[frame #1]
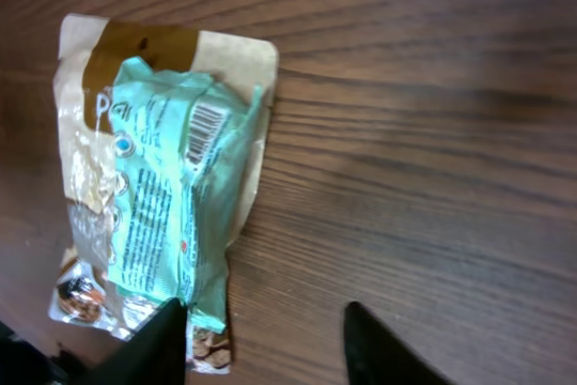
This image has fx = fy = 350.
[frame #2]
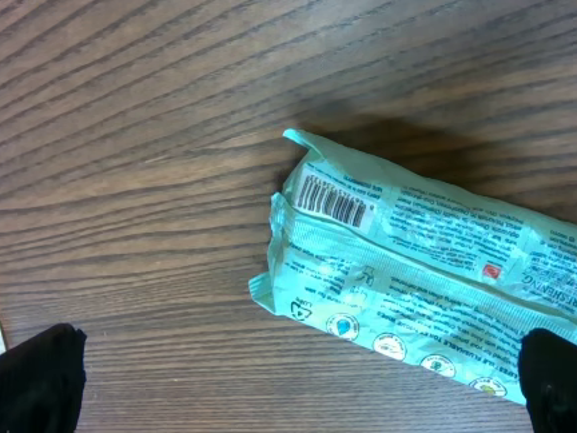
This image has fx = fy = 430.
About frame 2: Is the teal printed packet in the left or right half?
Right.

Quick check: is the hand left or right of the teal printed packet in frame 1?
Right.

